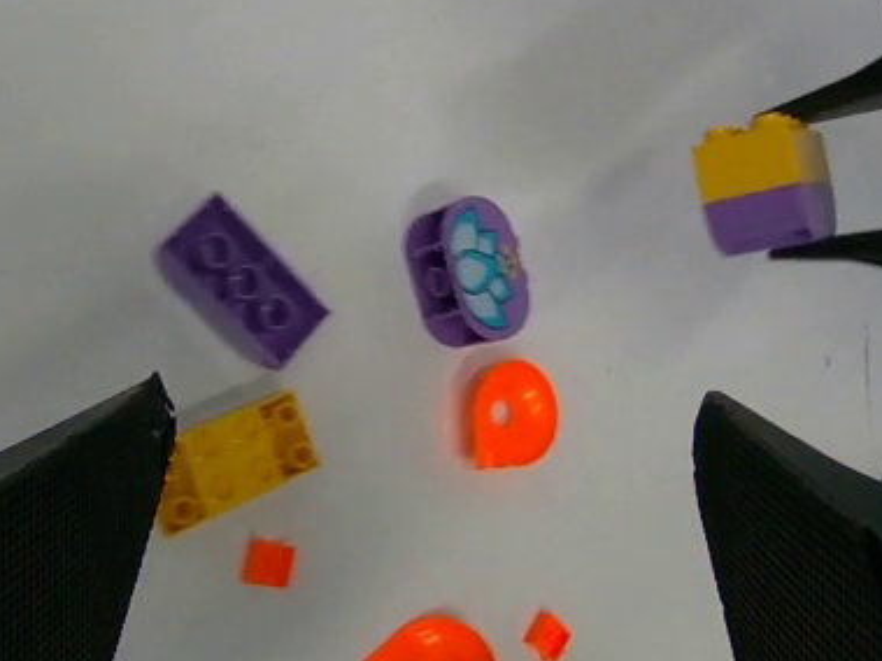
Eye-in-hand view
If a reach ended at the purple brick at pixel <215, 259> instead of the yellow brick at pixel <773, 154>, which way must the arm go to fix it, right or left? right
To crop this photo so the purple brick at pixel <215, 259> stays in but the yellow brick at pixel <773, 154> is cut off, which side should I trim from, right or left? right
